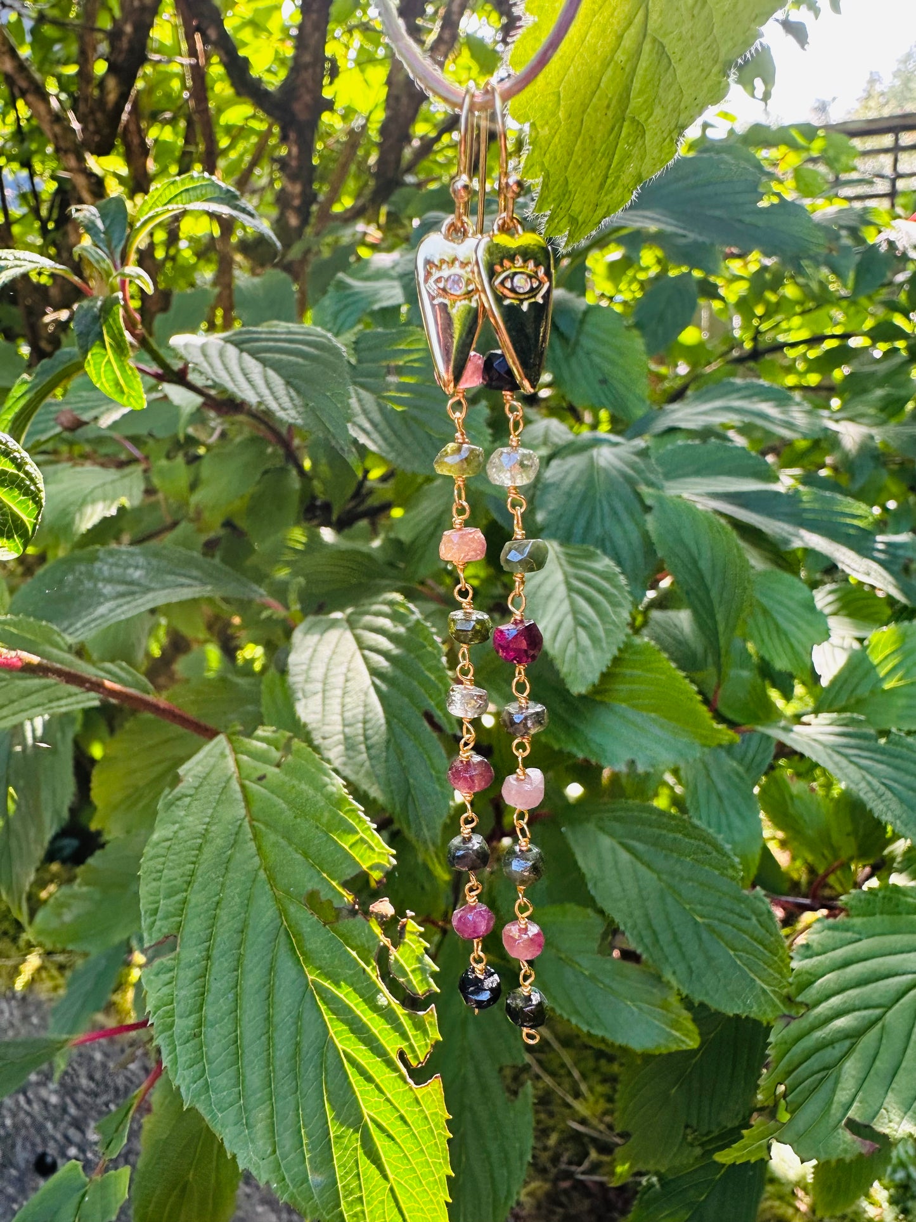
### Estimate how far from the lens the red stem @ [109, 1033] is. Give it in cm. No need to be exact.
Roughly 16 centimetres

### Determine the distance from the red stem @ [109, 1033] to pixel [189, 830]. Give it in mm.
Roughly 38 millimetres

